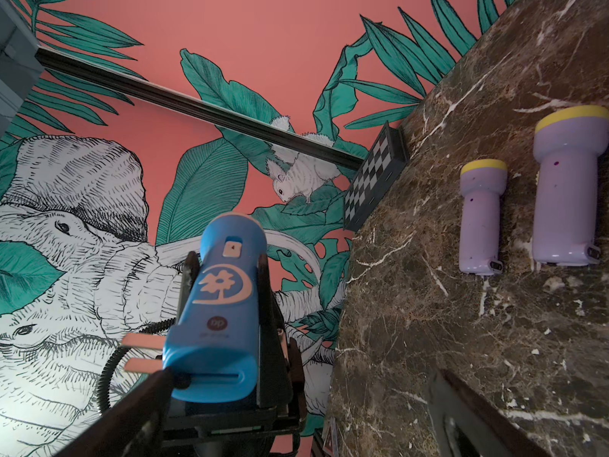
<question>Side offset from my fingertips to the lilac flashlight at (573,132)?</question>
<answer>Right 0.224 meters</answer>
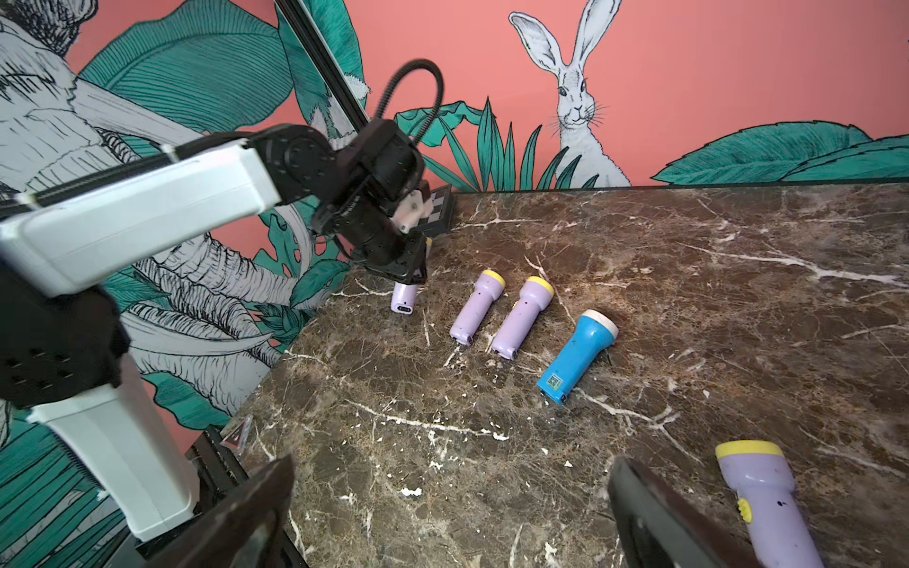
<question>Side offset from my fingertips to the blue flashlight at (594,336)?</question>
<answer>Right 0.176 meters</answer>
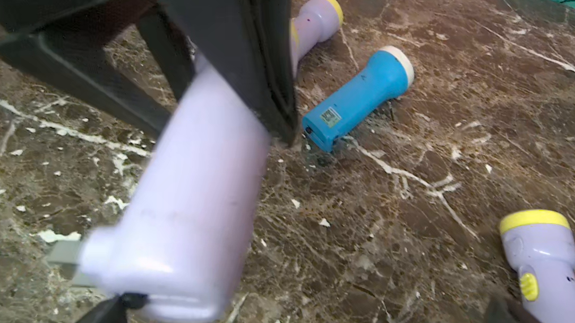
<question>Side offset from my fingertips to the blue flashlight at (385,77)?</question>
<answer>Right 0.074 meters</answer>
